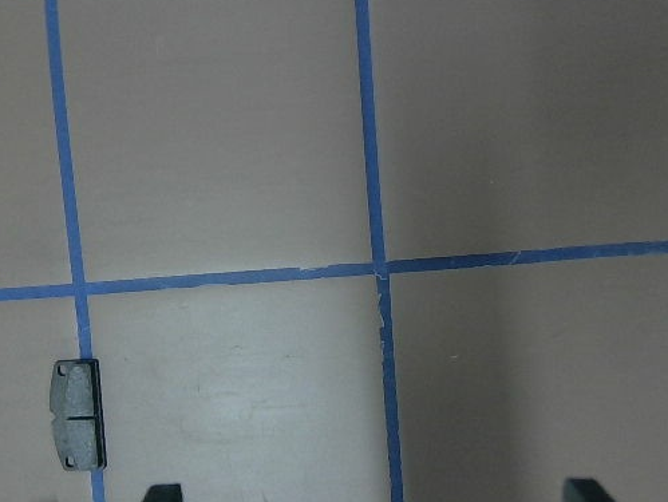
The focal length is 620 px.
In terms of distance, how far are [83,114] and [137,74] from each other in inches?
2.08

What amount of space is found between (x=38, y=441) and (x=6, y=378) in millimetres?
57

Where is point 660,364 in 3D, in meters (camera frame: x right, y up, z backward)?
(0.252, -0.088, -0.482)

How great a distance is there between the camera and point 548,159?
47.9 centimetres

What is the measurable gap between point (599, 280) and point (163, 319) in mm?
340

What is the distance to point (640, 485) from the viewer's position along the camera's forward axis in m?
0.485

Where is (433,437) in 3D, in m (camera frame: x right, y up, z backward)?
(0.078, -0.147, -0.487)

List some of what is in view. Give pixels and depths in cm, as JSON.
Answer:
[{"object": "black block", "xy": [76, 412], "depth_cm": 48.3}]

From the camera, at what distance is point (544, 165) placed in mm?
480

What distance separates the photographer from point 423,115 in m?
0.481

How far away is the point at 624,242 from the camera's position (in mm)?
480

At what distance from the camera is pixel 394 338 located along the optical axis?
1.593 ft

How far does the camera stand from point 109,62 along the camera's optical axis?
19.06 inches

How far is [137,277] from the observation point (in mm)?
489

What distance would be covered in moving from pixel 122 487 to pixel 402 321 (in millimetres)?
263
